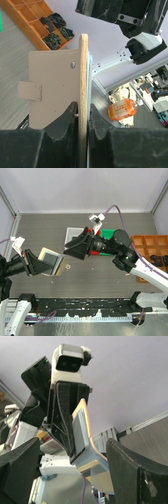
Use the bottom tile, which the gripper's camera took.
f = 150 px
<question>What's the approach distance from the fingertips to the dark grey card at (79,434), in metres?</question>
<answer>roughly 0.046 m</answer>
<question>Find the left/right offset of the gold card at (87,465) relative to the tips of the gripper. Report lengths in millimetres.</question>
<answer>21 mm to the right</answer>
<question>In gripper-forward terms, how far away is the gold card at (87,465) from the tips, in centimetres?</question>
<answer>roughly 0.9 cm</answer>
